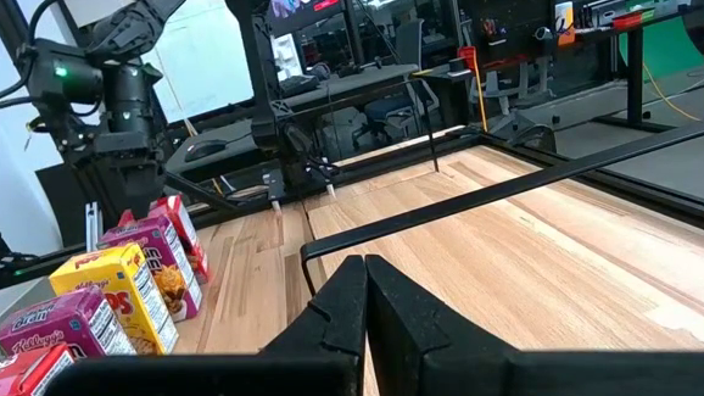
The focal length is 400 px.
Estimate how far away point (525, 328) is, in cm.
31.8
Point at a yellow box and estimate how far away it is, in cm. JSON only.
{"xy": [112, 268], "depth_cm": 36.2}
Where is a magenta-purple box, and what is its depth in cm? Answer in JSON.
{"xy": [150, 232], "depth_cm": 42.8}
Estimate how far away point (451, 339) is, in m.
0.061
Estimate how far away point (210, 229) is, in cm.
74.0
